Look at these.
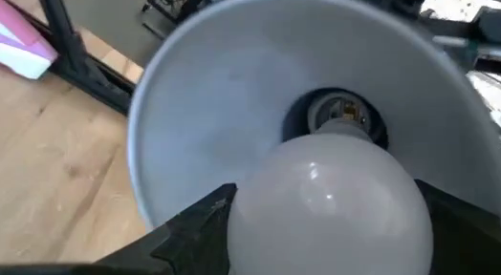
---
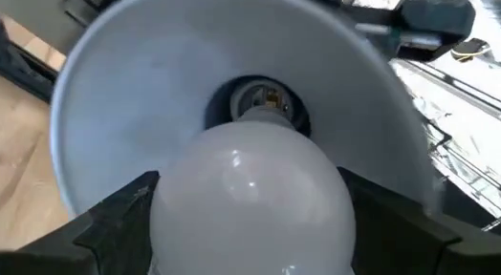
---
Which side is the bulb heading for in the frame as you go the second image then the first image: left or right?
Right.
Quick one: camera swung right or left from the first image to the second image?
Right.
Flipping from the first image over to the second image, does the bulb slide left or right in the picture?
Left.
